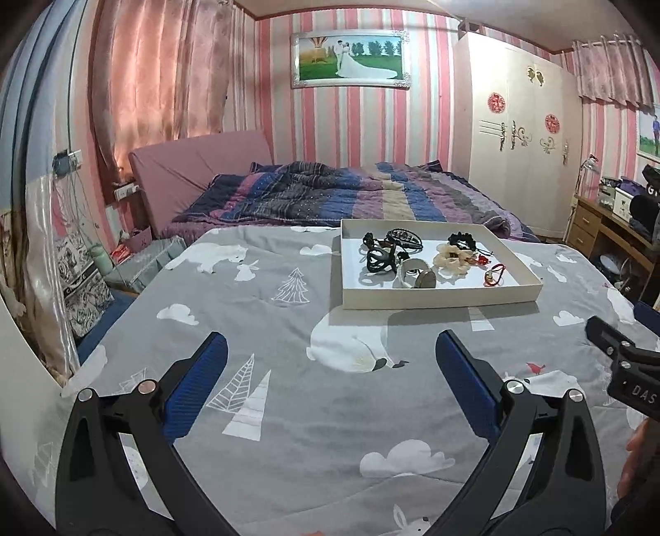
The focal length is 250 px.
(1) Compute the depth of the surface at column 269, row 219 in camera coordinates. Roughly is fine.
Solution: Depth: 4 ft.
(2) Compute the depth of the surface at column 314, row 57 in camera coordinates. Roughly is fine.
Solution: Depth: 7 ft.
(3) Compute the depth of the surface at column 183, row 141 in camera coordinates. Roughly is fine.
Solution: Depth: 5 ft.
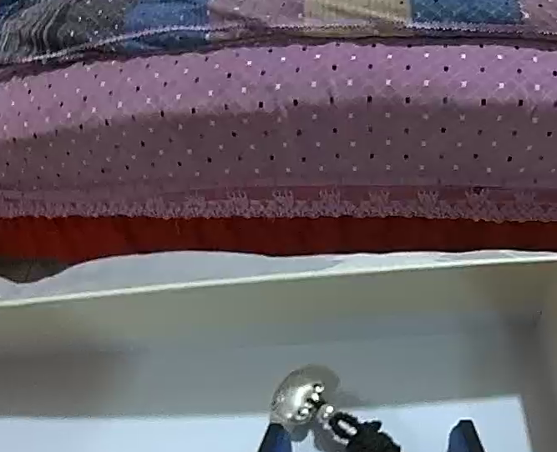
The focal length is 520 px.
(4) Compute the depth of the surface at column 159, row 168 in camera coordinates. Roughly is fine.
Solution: Depth: 3 ft.
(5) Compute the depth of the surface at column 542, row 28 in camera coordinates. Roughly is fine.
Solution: Depth: 2 ft.
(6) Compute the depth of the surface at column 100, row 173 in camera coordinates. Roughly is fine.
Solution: Depth: 3 ft.
